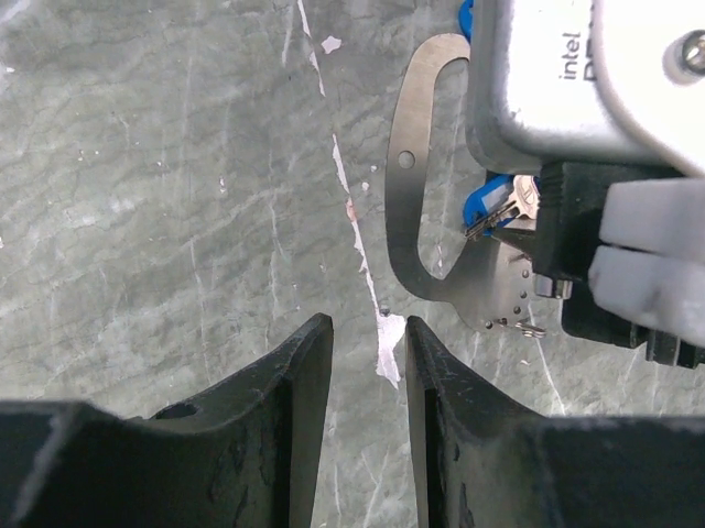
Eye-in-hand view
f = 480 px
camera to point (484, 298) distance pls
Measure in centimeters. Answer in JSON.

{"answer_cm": 22.7}

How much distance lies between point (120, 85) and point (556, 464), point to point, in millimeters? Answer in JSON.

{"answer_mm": 192}

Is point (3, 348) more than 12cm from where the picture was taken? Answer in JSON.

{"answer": true}

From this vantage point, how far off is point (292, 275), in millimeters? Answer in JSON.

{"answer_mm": 199}

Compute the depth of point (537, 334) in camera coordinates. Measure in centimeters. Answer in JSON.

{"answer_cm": 23.6}

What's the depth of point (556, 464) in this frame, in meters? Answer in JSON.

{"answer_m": 0.031}

